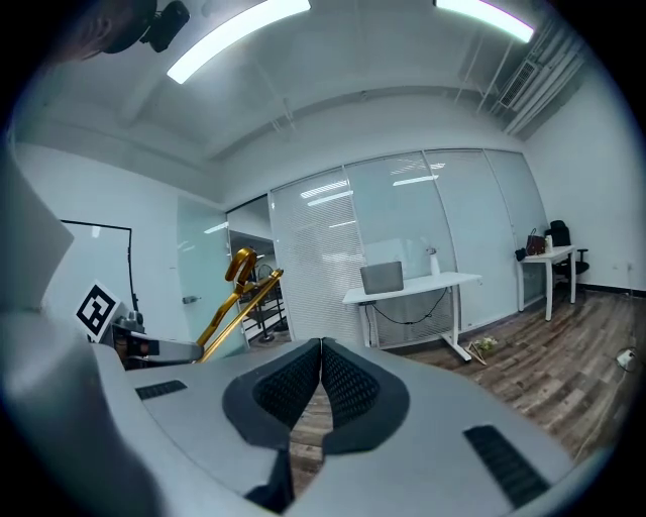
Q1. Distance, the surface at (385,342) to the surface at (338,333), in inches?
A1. 22.7 inches

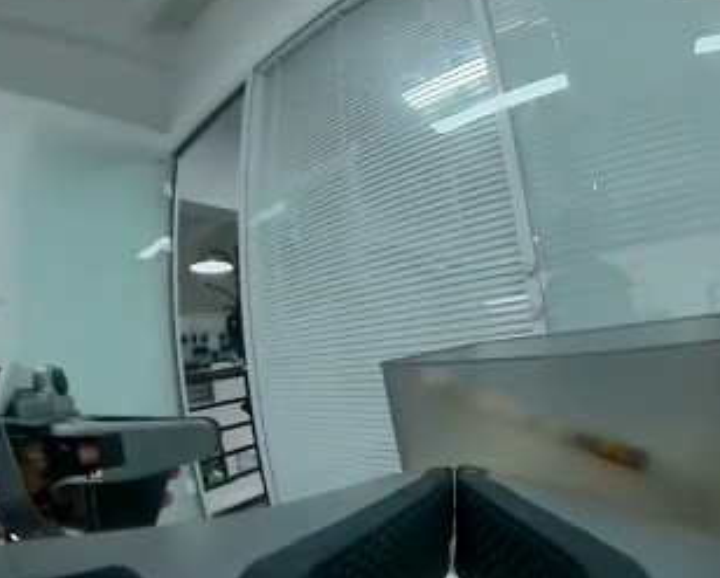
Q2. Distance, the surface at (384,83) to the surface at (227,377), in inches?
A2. 70.0 inches

